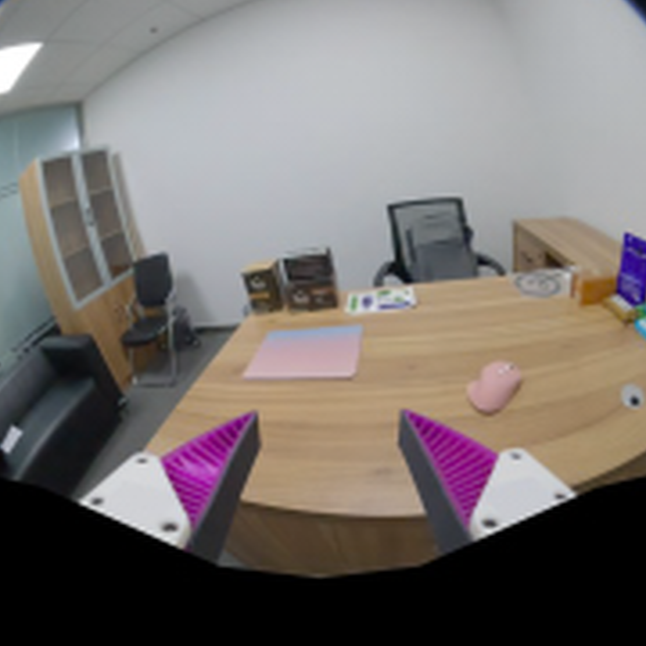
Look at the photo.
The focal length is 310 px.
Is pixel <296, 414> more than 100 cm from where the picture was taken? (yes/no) no
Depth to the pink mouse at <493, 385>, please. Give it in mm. 464 mm
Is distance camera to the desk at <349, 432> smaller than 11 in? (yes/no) no
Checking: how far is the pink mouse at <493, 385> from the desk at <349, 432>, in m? 0.252 m
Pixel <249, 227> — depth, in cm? 215.7 cm
